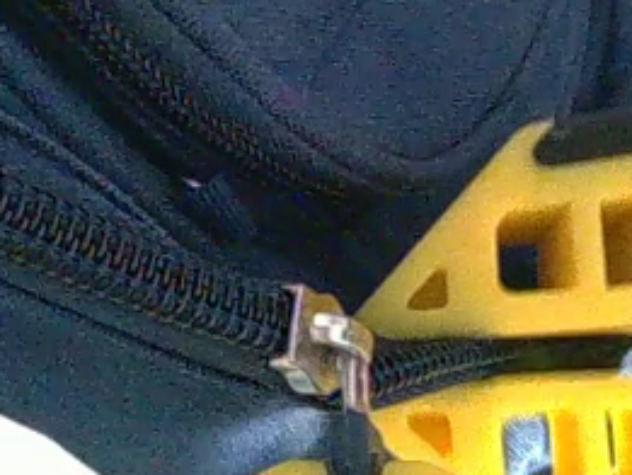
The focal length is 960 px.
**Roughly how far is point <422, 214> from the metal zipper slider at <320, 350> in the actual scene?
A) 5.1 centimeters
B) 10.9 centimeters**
A) 5.1 centimeters

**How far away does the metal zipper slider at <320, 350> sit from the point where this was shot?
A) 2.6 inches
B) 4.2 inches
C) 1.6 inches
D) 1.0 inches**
B) 4.2 inches

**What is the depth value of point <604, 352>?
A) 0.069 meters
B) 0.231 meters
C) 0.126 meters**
C) 0.126 meters

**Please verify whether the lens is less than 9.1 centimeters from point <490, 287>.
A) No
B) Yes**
A) No

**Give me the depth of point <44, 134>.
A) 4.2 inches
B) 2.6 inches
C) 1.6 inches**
A) 4.2 inches

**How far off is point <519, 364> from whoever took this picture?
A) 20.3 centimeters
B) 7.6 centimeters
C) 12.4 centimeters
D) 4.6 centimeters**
C) 12.4 centimeters

